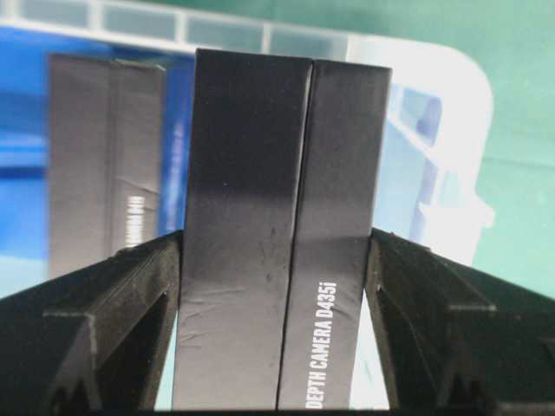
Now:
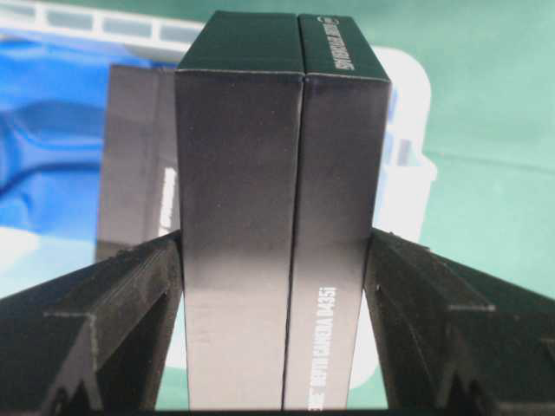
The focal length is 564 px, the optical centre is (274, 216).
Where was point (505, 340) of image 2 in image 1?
on the gripper
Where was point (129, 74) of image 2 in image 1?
[71, 65]
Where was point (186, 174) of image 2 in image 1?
moved
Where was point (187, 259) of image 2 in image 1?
moved
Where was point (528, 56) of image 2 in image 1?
out of view
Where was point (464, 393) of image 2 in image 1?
on the gripper
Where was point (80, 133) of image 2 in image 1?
[21, 128]
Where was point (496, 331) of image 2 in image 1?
on the gripper
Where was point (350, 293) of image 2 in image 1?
moved
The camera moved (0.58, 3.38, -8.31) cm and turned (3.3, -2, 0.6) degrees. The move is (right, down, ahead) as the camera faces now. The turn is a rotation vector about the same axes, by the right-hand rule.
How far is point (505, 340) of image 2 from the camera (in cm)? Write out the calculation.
Match in image 1: it moves with the camera, so can't triangulate
Estimated depth ~ 8.3 cm
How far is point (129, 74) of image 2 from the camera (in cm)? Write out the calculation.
Match in image 1: (71, 65)
Lens distortion: small
With the camera's turn undone = (71, 65) rotated by (-3.3, 2, -0.6) degrees = (94, 103)
Disparity in x = 94 - 129 = -35 px
Pixels from centre = 94 - 274 = -180 px
Depth = (focal length * move right - pixels from centre * move ahead) / disparity = (564 * 0.58 - (-180) * (-8.31)) / (-35) = (327.12 - 1495.8) / (-35) = -1168.68 / (-35) = 33.4 cm
